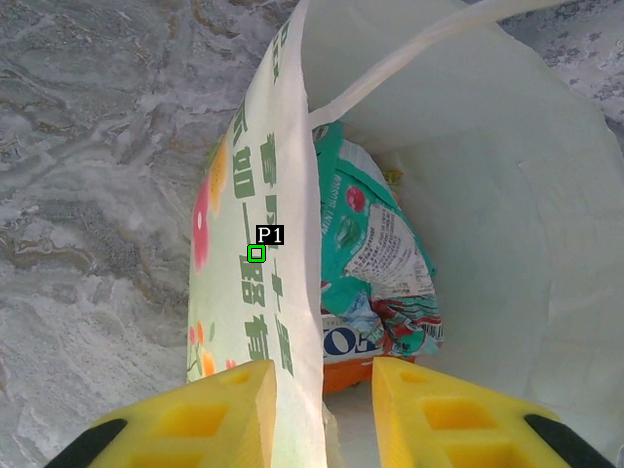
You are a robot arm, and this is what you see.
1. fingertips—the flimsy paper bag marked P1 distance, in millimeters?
Something like 59 mm.
